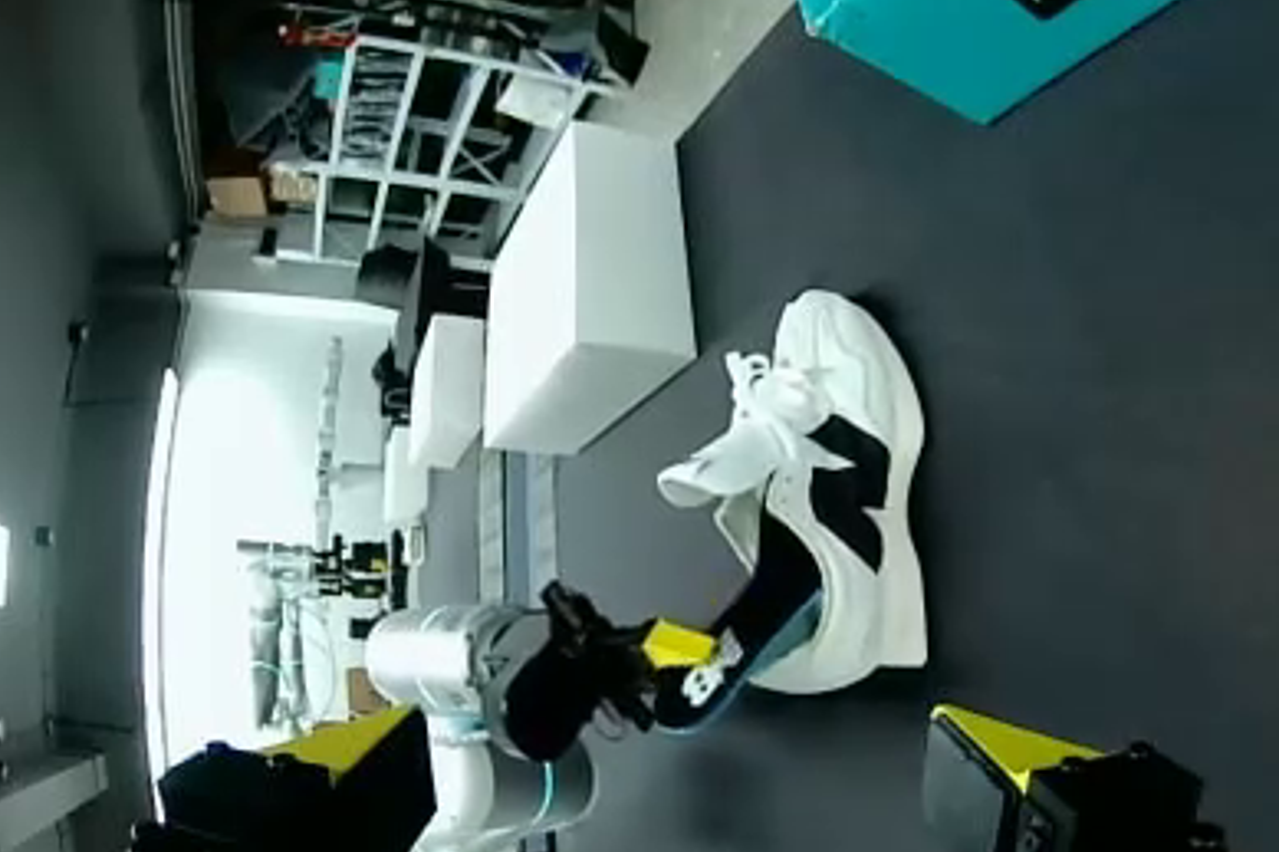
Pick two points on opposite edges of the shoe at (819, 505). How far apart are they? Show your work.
True span: about 24.3 cm
Edges: (749, 356), (895, 665)
Span in the image = sqrt((895 - 749)^2 + (665 - 356)^2) = 342 px
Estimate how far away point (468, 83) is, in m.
3.346
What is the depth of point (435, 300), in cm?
383.2
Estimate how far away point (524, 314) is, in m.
0.834
